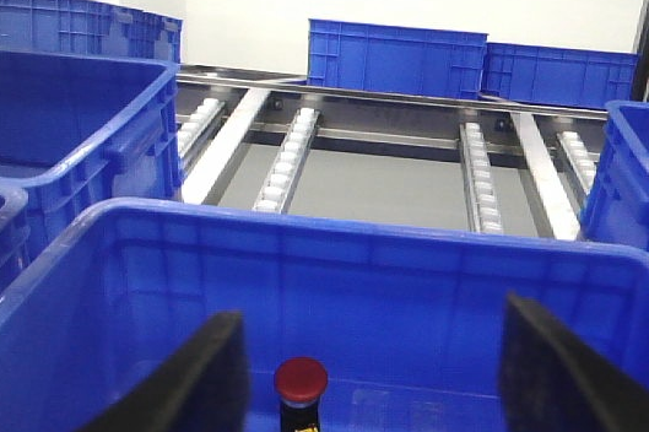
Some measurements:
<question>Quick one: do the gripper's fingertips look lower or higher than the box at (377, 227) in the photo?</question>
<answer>lower</answer>
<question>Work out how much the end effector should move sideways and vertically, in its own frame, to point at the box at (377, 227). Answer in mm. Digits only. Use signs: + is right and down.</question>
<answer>(+10, +116)</answer>
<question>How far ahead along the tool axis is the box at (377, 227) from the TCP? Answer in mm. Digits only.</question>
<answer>308</answer>
